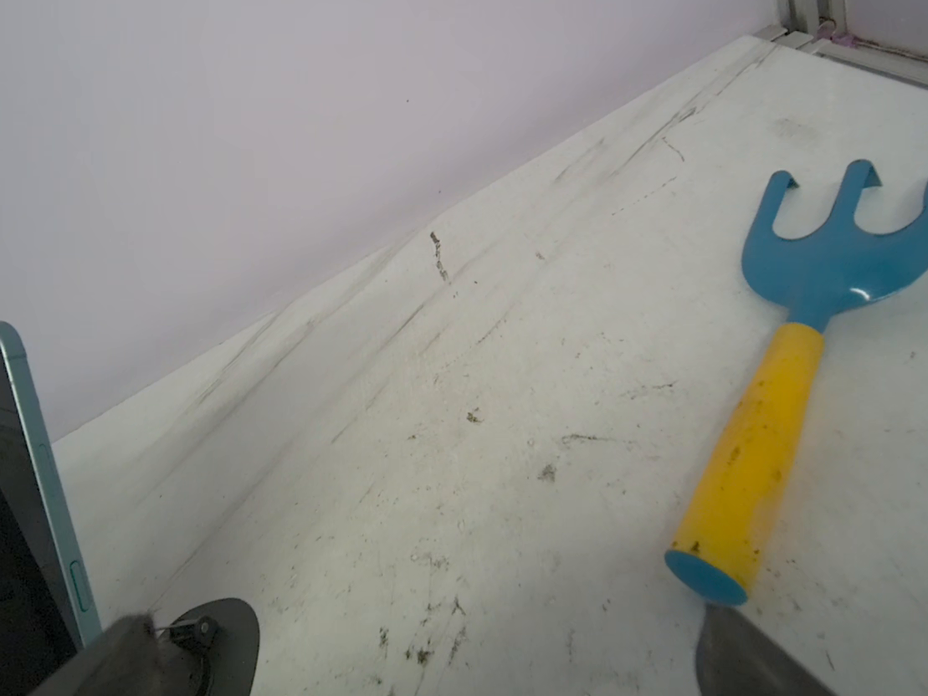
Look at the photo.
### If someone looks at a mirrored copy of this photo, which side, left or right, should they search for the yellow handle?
Left.

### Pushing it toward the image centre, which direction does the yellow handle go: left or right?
Left.

